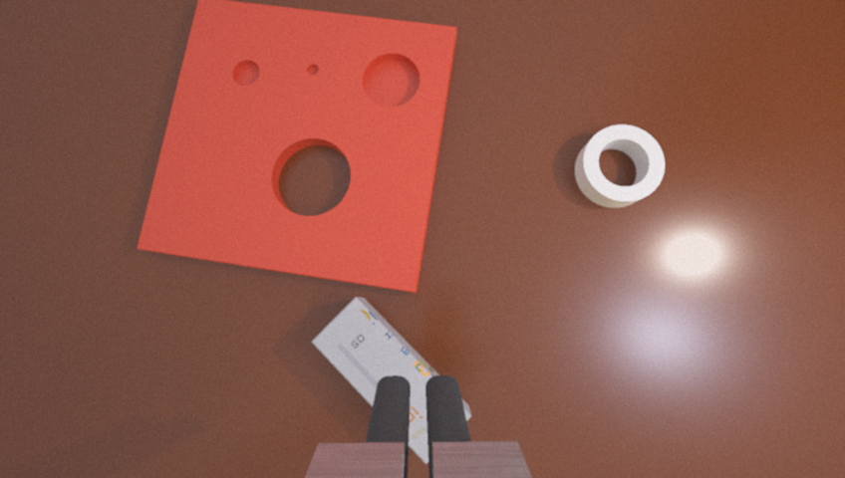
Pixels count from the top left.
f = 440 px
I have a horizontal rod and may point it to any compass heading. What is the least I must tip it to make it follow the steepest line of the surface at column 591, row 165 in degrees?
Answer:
0
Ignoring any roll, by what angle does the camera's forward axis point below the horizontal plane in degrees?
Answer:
81
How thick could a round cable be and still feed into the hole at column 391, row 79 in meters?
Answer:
0.04
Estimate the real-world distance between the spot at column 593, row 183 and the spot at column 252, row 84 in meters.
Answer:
0.24
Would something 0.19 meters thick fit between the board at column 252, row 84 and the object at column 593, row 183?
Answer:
nope
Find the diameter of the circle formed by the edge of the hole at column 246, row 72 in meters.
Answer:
0.02
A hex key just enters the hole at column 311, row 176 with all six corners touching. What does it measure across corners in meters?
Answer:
0.05
